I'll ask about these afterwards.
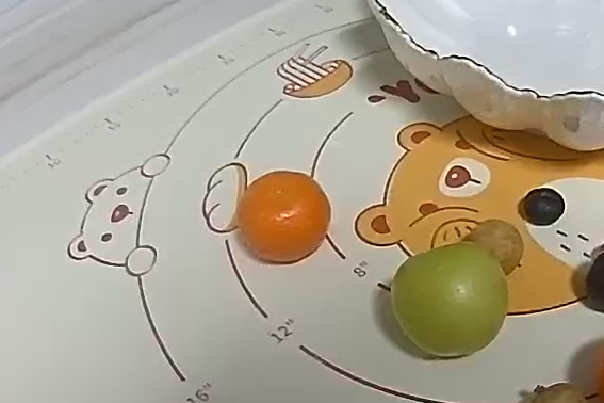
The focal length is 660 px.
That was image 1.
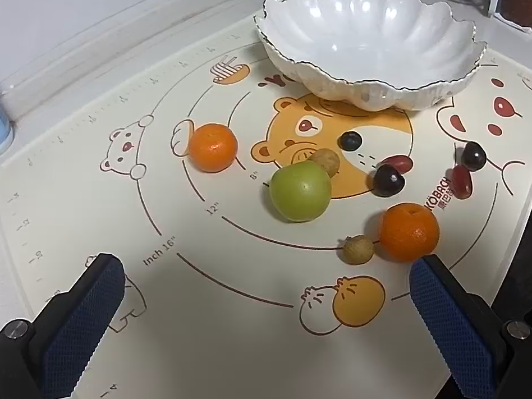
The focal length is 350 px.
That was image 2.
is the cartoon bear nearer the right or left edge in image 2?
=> left
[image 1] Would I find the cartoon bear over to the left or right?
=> right
